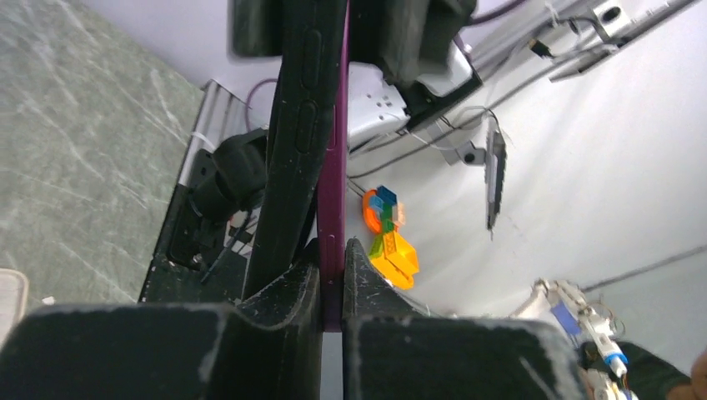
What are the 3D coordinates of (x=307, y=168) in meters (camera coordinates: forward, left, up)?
(0.093, 0.012, 0.009)

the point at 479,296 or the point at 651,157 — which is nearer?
the point at 651,157

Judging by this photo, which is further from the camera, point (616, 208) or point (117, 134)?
point (616, 208)

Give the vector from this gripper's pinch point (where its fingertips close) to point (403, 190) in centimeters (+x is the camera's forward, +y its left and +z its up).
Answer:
(105.8, -17.8, 5.7)

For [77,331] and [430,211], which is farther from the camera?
[430,211]

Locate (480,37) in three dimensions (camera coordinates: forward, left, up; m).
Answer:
(0.690, -0.247, 0.318)

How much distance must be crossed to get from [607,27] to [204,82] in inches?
28.00

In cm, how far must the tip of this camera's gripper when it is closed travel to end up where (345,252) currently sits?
2.9

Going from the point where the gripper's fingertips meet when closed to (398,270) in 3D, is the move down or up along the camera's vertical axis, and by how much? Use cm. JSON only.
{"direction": "down", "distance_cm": 14.3}

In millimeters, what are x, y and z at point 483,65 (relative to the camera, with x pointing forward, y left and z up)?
(676, -248, 258)

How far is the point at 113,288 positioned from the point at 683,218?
6.863ft

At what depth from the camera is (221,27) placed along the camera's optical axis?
0.606m

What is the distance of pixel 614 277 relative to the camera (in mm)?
2024

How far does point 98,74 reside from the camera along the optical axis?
480 millimetres

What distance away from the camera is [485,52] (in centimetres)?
66.6

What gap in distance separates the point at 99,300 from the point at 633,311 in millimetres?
2469

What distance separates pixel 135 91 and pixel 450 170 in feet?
2.973

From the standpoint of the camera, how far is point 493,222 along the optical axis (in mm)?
624

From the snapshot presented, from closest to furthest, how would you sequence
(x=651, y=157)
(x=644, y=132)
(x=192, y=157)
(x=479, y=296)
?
(x=192, y=157) < (x=644, y=132) < (x=651, y=157) < (x=479, y=296)

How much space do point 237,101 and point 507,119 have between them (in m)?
0.731

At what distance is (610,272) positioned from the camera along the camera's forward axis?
1.964 meters

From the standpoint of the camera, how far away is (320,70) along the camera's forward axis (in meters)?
0.084

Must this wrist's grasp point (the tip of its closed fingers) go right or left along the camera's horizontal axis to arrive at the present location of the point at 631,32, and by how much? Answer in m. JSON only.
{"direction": "right", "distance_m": 0.403}

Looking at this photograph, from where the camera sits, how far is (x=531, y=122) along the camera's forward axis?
103.4 cm

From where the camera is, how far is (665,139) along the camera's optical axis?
1152mm

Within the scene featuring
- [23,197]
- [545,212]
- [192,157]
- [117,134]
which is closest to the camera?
[23,197]

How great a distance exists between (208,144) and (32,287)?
1.054ft
